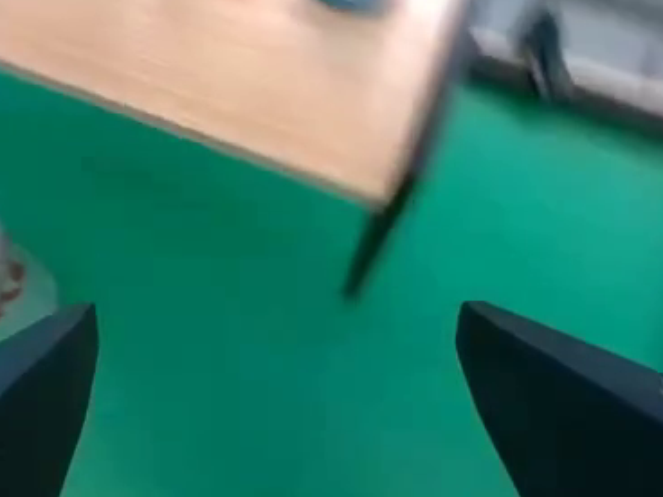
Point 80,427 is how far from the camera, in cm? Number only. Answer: 9.2
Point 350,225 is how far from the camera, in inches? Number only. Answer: 16.0
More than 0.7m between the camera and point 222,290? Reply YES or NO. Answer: NO
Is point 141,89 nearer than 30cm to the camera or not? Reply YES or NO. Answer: YES
